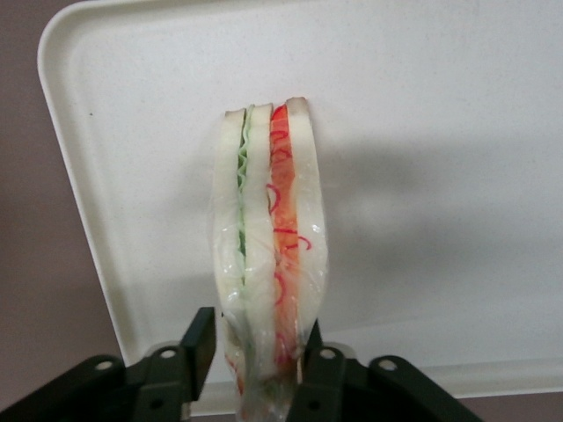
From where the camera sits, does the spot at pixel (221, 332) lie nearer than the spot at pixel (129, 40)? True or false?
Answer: false
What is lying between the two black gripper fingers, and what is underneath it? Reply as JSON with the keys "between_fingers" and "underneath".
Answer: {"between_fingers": "wrapped sandwich", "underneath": "white tray"}
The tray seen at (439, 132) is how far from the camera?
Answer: approx. 194 millimetres
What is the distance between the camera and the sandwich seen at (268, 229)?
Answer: approx. 136 millimetres
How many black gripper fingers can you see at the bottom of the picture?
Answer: There are two black gripper fingers.
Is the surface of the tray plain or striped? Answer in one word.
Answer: Plain
